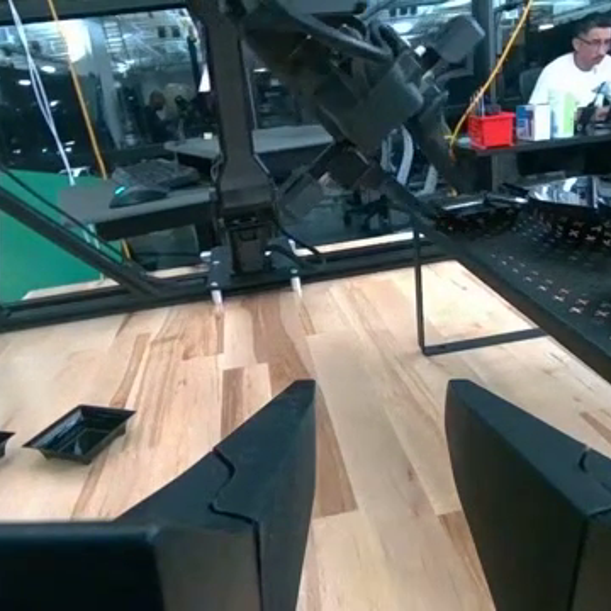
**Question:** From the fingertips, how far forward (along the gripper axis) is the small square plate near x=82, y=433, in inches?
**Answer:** About 11.3 inches.

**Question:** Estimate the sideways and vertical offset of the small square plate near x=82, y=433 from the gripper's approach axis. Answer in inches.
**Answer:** 8.8 inches left and 7.7 inches down.

